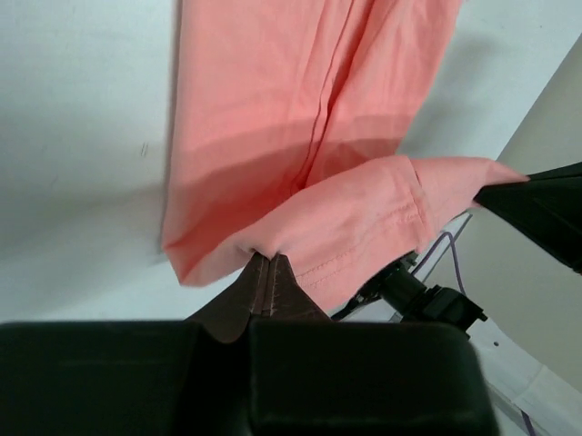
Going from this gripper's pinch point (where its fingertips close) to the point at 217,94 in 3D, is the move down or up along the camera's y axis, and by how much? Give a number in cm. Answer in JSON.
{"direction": "up", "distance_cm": 7.9}

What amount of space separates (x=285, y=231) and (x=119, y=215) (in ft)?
0.307

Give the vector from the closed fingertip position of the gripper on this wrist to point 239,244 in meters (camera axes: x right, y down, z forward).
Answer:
(-0.013, -0.007, -0.003)

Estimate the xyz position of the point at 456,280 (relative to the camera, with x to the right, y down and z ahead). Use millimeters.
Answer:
(398, 136, 821)

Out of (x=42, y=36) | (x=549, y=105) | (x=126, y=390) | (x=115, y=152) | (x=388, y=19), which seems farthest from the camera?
(x=549, y=105)

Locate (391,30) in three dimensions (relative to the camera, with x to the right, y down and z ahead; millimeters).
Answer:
(68, -120, 223)

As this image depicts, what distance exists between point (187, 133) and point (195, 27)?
1.88 inches

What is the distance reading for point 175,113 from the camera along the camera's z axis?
0.168 metres

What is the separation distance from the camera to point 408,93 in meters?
0.273

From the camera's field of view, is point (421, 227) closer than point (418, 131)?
Yes

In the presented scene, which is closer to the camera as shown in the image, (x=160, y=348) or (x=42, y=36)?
(x=160, y=348)

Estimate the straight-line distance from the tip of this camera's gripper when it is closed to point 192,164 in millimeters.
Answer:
75

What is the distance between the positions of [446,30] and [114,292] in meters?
0.282

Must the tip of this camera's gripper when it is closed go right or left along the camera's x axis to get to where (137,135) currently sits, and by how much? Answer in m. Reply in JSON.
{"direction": "left", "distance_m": 0.062}

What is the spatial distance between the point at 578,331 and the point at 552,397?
32.2cm

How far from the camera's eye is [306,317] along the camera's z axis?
81 millimetres

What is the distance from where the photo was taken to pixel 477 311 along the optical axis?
50.2cm

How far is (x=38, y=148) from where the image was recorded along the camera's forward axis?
13.8cm

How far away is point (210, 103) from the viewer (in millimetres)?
175

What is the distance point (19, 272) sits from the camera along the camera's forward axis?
16.5 centimetres

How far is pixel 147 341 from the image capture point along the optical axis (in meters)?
0.033

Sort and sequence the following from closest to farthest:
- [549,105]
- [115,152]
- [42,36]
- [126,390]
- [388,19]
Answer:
[126,390] < [42,36] < [115,152] < [388,19] < [549,105]

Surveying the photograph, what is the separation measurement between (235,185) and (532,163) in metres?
0.639

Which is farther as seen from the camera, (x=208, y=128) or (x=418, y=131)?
(x=418, y=131)

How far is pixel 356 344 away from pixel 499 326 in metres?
0.892

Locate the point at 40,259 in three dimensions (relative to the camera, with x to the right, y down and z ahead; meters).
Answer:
(-0.116, 0.018, 0.168)

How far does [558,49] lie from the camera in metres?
0.498
